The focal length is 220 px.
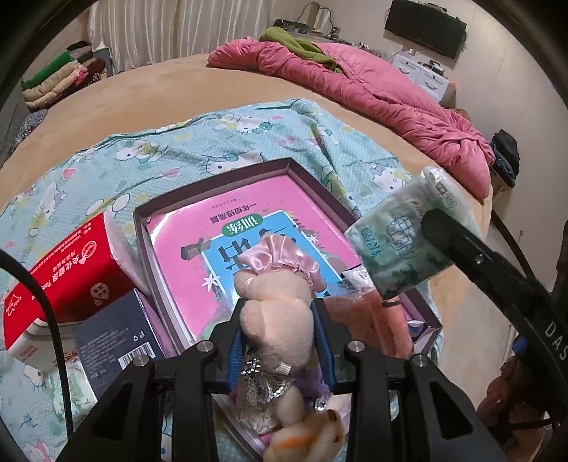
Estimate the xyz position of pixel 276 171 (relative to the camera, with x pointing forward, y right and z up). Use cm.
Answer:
(30.0, -0.7, 11.1)

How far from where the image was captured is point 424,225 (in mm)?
98

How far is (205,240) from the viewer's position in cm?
22.9

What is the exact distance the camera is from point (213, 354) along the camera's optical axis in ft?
0.241

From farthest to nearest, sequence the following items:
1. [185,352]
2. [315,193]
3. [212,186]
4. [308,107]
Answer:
1. [308,107]
2. [315,193]
3. [212,186]
4. [185,352]

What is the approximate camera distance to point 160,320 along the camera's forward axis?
0.147m

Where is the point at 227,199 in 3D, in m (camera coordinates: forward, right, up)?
(0.265, -0.069, 0.061)

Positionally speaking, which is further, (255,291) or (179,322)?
(179,322)

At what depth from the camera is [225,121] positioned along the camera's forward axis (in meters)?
0.397

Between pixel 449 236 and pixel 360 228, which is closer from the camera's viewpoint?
pixel 449 236

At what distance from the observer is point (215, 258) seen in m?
0.220

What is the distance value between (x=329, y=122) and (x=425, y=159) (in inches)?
11.91

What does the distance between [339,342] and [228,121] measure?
18.29 inches

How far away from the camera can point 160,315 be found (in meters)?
0.151

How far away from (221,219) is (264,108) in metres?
0.379

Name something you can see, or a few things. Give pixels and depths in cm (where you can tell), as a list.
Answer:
- dark blue carton (114, 334): 10.9 cm
- pink quilt (372, 88): 54.9 cm
- round bed (149, 88): 52.5 cm
- small white pack (70, 387)
- red tissue carton (67, 270)
- box (213, 181): 25.4 cm

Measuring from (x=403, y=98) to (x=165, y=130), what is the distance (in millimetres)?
726

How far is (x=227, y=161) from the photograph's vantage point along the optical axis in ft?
1.059
